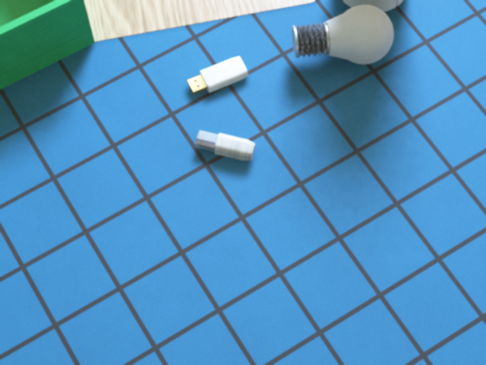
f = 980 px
At what distance from the camera does the plug at (219, 76) appear, in cm? Round it.
76
What's the span of the plug at (219, 76) along its longest direction, in cm? Round it.
5
What's the distance to the bulb at (347, 36) from the camera position, in cm? Round it.
74
